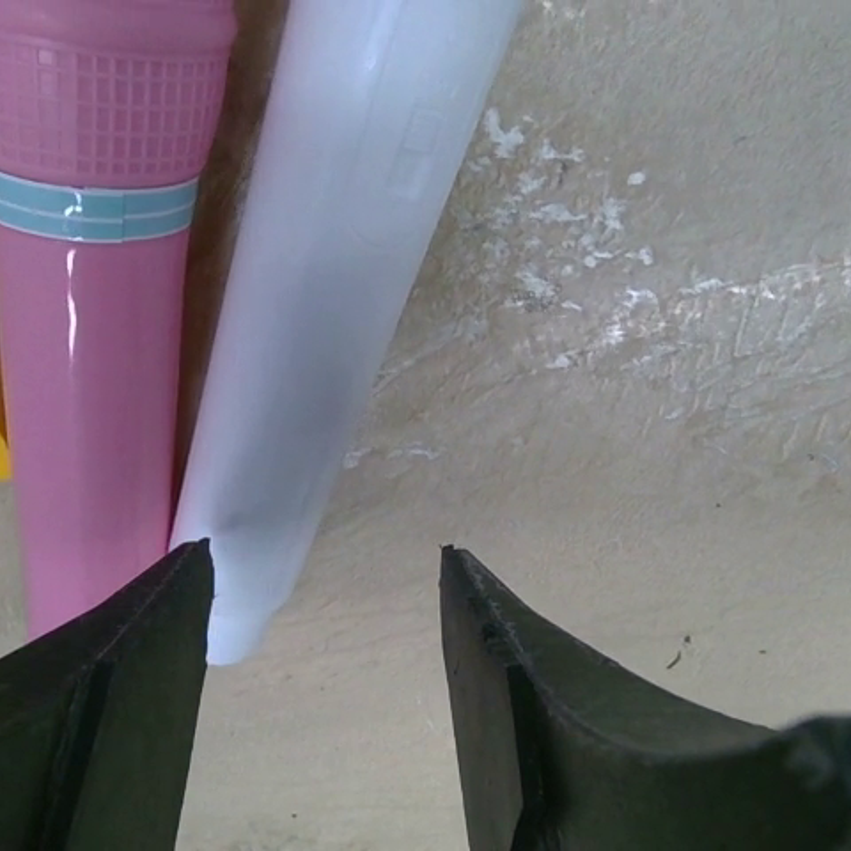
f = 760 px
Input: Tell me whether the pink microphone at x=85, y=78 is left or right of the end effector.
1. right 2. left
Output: 2
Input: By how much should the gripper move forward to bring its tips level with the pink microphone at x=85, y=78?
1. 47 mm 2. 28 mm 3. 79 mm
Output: 2
